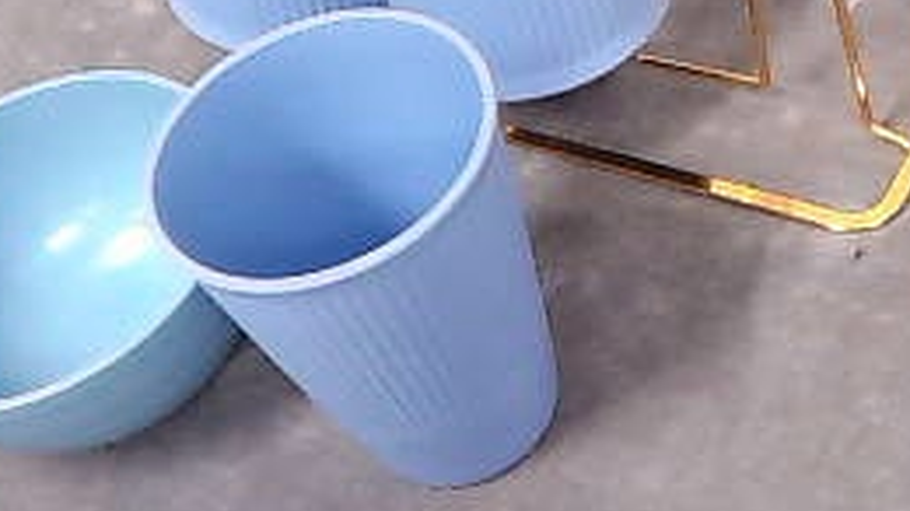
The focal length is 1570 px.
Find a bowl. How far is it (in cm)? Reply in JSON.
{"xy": [15, 309], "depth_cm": 47.4}
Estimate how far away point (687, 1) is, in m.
0.501
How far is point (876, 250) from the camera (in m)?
0.428
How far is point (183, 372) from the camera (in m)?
0.424
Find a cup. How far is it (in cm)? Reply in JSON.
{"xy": [334, 176], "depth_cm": 38.8}
